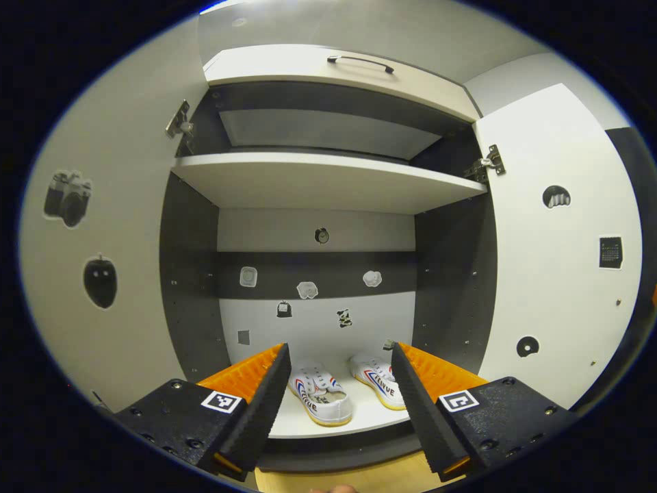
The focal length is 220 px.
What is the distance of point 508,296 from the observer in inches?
10.10

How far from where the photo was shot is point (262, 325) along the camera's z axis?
1.520 ft

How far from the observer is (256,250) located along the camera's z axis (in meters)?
0.465

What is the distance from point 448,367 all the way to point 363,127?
0.469 meters

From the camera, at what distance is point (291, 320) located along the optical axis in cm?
47.8

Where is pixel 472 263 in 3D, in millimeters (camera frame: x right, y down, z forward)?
(272, 35, 349)

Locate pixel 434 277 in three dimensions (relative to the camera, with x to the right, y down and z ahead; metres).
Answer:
(0.248, 0.082, 0.463)

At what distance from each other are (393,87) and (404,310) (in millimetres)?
575

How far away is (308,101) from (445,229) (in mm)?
402

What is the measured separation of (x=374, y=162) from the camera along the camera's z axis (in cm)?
26.9

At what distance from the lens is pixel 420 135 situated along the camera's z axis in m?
0.403

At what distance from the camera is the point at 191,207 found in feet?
0.995

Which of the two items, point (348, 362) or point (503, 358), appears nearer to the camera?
point (503, 358)

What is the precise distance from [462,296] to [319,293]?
0.315 metres

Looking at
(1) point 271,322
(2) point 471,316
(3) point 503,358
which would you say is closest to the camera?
(3) point 503,358

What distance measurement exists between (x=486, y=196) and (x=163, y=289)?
527 mm

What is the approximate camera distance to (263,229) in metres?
0.468

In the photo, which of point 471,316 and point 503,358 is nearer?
point 503,358

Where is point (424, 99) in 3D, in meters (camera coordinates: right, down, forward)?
(0.159, -0.289, 0.268)

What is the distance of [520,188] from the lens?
231 millimetres

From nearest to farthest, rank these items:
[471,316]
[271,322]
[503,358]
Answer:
[503,358]
[471,316]
[271,322]

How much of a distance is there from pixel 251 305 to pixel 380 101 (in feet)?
1.752
